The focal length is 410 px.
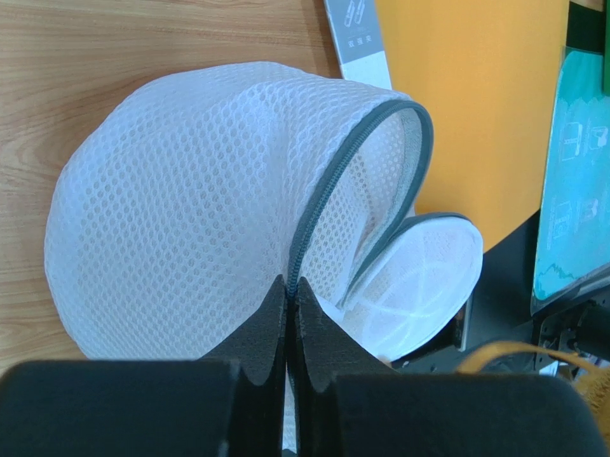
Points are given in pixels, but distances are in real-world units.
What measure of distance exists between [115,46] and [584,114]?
45.1cm

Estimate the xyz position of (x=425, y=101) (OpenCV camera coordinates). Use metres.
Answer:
(0.085, -0.090, 0.294)

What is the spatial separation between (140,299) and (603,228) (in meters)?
0.572

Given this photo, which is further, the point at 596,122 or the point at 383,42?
the point at 596,122

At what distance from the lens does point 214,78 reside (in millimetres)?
173

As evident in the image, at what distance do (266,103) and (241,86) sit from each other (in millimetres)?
16

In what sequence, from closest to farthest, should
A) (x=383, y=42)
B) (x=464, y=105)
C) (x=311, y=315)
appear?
(x=311, y=315) → (x=383, y=42) → (x=464, y=105)

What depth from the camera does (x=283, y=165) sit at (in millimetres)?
139

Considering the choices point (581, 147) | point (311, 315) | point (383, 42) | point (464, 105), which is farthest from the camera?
point (581, 147)

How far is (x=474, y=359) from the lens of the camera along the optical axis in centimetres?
41.9

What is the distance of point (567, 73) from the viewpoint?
1.308 ft

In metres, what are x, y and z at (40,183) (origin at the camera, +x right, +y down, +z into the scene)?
(-0.128, -0.022, 0.195)

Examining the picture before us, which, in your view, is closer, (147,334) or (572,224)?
(147,334)

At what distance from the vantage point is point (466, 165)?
0.331 m

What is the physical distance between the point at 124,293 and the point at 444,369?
13.16 inches

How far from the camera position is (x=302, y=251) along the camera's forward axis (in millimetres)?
126

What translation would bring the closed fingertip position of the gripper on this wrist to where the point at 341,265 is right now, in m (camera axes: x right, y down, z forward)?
(0.019, -0.006, 0.007)

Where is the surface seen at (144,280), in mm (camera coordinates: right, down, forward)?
(-62, 20, 157)

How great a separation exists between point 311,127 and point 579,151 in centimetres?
42.3

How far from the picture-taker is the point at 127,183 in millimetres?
156

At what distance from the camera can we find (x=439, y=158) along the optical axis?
31.2cm

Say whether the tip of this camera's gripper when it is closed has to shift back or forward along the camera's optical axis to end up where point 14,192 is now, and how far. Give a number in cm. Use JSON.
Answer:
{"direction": "forward", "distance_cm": 4.1}

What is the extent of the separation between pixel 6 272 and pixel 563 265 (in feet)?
1.702

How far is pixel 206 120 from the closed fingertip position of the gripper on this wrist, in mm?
69

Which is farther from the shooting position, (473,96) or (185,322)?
(473,96)

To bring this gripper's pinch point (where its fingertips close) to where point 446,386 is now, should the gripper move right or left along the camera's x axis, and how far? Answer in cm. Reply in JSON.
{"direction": "right", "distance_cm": 1.6}

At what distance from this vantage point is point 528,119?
1.197 feet
